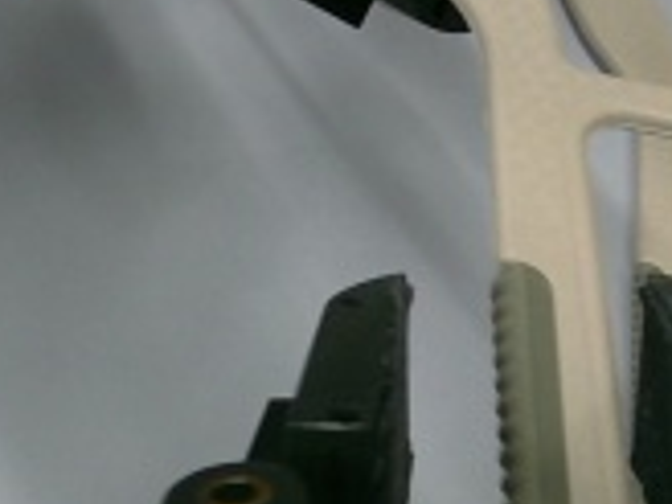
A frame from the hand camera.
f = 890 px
Question: Tell me how far into the scene the point at [55, 215] sits, measured from the camera. Use cm.
Answer: Maybe 20.1cm.

Question: distance between the point at [194, 178] and the point at [338, 465]? Use cm.
Answer: The distance is about 12.9cm.

Question: From the camera's point of view, how much farther is the point at [34, 280] than the point at [350, 460]? Use cm.
Answer: By about 11.9cm.

Question: Compute the depth of the point at [338, 465] in camera coordinates. Use cm.
Answer: 7.5cm.

Question: What's the camera's distance to the point at [387, 63]? Use cm.
Answer: The point at [387, 63] sits about 19.7cm away.

Question: Tell me the distance from the camera to the point at [194, 178]. Use cm.
Answer: 19.6cm, roughly.

